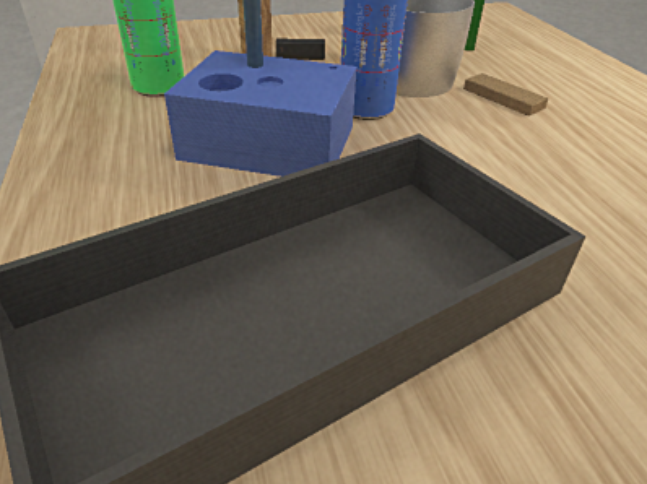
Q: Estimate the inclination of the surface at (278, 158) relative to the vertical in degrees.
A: roughly 0°
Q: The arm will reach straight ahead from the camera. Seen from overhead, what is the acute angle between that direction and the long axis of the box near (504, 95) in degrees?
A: roughly 41°
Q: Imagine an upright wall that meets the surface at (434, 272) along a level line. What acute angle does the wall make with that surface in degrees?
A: roughly 90°
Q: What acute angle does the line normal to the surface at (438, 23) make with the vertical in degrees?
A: roughly 90°
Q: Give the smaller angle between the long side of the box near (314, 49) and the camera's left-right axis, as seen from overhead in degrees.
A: roughly 2°
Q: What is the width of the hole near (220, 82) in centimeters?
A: roughly 3 cm
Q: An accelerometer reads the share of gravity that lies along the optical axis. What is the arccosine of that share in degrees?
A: roughly 51°
